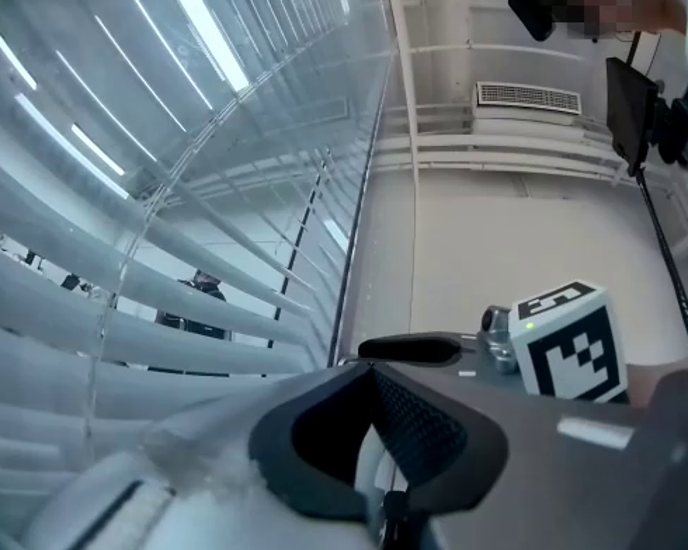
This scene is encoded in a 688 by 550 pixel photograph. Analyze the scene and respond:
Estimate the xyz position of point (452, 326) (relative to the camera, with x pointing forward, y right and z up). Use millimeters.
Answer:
(1363, 752, -373)

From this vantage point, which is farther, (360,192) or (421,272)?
(421,272)

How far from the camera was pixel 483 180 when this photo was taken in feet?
5.773

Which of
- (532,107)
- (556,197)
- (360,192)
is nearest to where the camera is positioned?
(360,192)

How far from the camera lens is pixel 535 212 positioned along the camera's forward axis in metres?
1.474

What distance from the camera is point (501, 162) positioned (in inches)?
54.21

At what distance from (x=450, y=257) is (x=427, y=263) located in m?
0.192

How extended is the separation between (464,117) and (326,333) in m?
2.307

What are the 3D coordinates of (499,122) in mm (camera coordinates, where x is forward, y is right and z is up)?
(1190, 1249, 1223)

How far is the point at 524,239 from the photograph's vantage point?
56.14 inches

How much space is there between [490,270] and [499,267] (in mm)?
80

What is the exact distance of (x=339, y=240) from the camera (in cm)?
21.1

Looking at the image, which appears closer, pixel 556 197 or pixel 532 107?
pixel 532 107

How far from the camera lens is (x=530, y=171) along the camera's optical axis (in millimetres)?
1348

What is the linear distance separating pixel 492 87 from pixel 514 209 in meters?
1.096

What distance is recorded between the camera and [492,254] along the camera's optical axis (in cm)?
146.6

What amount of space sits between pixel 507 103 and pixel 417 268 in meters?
1.529

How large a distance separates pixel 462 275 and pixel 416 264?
0.371 metres

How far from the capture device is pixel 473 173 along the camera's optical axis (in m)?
1.826

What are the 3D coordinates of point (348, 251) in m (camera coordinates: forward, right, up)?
(0.210, 0.005, 0.023)

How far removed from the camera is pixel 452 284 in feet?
4.833

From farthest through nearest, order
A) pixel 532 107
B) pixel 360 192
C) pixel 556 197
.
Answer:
1. pixel 556 197
2. pixel 532 107
3. pixel 360 192

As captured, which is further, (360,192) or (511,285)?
(511,285)
